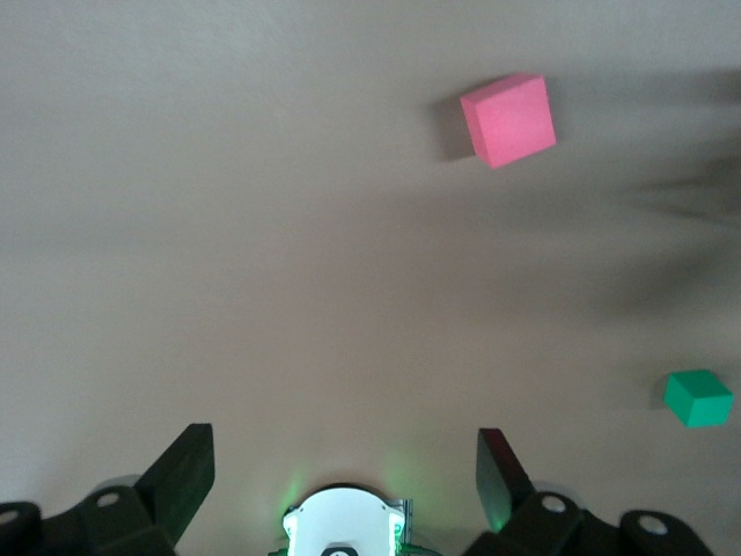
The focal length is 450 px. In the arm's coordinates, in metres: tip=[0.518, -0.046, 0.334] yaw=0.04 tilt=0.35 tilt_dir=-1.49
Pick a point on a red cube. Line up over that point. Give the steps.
Red cube: at (508, 119)
Going straight down, the gripper lands at: (358, 203)
Gap right in the picture ≈ 0.134 m
Gap up in the picture ≈ 0.087 m
Picture right, in the arm's axes = (cos(yaw), sin(yaw)) = (cos(0.04), sin(0.04)) = (0.999, 0.040)
Picture up, in the arm's axes = (-sin(yaw), cos(yaw)) = (-0.040, 0.999)
Move = gap right × picture right + gap up × picture up = 0.134 × (0.999, 0.040) + 0.087 × (-0.040, 0.999) = (0.130, 0.092) m
New position = tip + move = (0.518, -0.046) + (0.130, 0.092) = (0.648, 0.046) m
Length of the move = √(0.130² + 0.092²) = 0.159 m
Lined up to begin with (within 0.02 m)? 0.159 ≥ 0.02, so no
